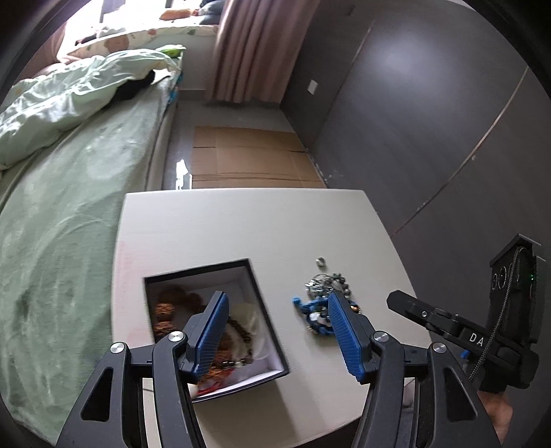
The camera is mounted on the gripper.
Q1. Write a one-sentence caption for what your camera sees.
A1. A robot gripper with blue fingertips reaches over a table holding beaded jewellery and an open box.

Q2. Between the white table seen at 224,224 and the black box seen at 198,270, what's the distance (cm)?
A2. 10.9 centimetres

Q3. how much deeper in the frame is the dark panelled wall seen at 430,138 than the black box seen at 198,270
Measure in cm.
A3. 31.8 centimetres

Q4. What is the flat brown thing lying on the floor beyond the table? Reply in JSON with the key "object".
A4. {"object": "cardboard"}

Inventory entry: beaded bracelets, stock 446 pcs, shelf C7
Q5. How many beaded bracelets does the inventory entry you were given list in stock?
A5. 446 pcs

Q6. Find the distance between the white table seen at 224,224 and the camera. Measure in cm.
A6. 28.1 centimetres

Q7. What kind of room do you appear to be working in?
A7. a bedroom

